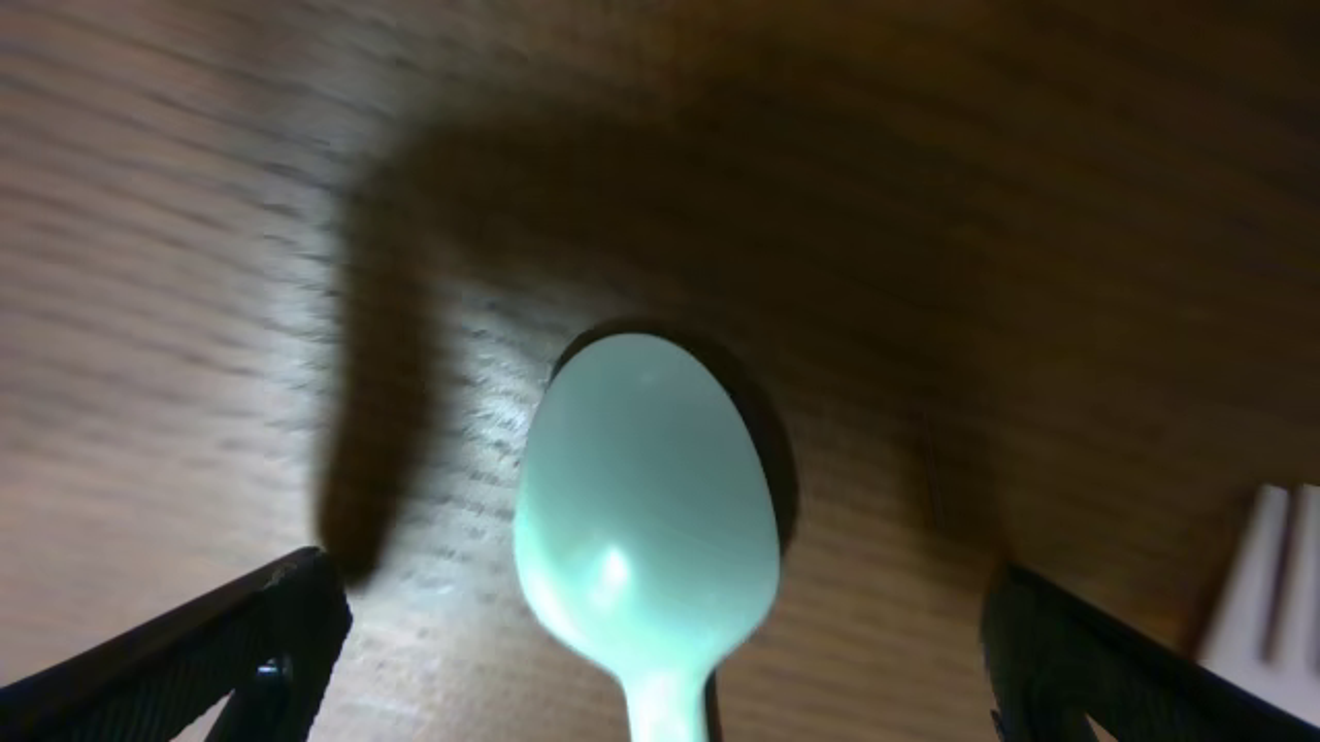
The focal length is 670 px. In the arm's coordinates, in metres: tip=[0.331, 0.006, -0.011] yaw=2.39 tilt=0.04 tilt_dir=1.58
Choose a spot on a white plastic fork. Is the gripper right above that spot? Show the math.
White plastic fork: at (1275, 672)
Going straight down, the gripper lands at: (652, 613)
Offset right in the picture ~ 0.087 m
Offset up in the picture ~ -0.007 m
Picture right, in the arm's axes = (cos(yaw), sin(yaw)) = (cos(2.39), sin(2.39)) = (-0.731, 0.683)
Picture up, in the arm's axes = (-sin(yaw), cos(yaw)) = (-0.683, -0.731)
Move = offset right * picture right + offset up * picture up = 0.087 * (-0.731, 0.683) + (-0.007) * (-0.683, -0.731) = (-0.059, 0.065) m
Goal = tip + move = (0.331, 0.006) + (-0.059, 0.065) = (0.272, 0.071) m
Distance to move = sqrt((-0.059)**2 + 0.065**2) = 0.088 m
Lined up (within 0.02 m)? 0.088 >= 0.02, so no
